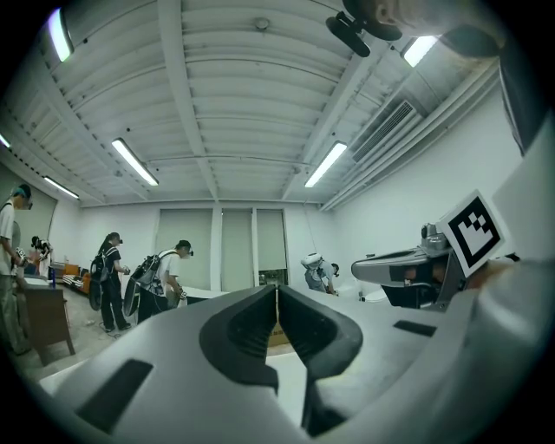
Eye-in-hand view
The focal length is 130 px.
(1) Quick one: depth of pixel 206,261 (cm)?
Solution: 289.9 centimeters.
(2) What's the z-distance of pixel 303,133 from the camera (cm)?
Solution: 179.6 centimeters.
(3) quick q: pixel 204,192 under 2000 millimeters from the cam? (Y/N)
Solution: N.
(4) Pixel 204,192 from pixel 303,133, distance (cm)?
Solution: 266.6 centimeters.
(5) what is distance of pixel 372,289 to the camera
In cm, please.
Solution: 234.9 centimeters.
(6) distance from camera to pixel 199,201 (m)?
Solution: 3.205 meters.
